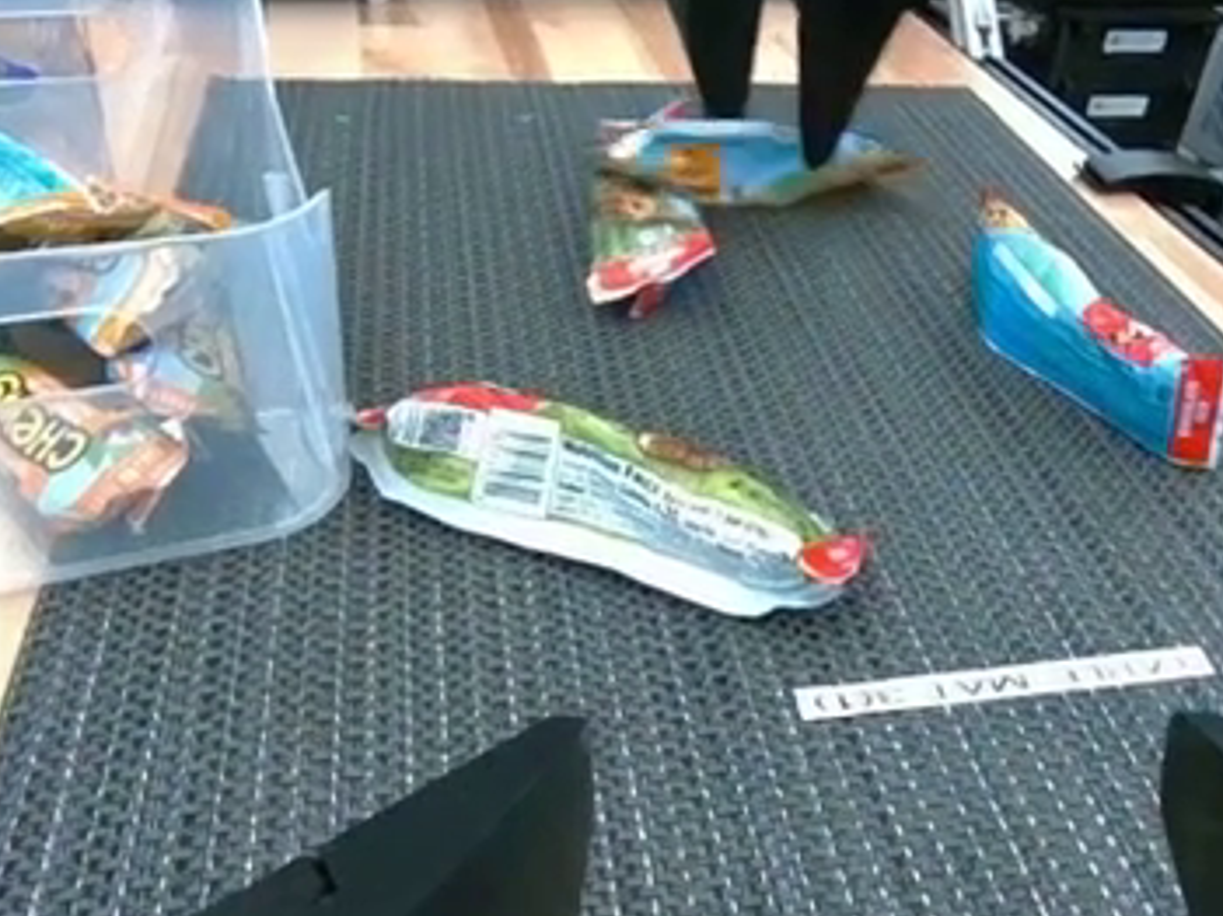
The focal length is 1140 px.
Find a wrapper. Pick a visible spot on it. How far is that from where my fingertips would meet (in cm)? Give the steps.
Where the fingertips would meet: at (889, 771), depth ≈ 11.0 cm
Wrapper: at (508, 463), depth ≈ 28.0 cm
Ahead = object depth - fingertip depth = 28.0 - 11.0 = 17.0 cm
Right of the fingertips ≈ -7.8 cm
Down from the fingertips ≈ -4.6 cm
Total distance = sqrt(ahead^2 + right^2 + down^2) = sqrt(17.0^2 + (-7.8)^2 + (-4.6)^2) = 19.3 cm
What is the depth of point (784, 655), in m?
0.265
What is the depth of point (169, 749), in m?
0.228
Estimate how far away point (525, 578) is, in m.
0.276
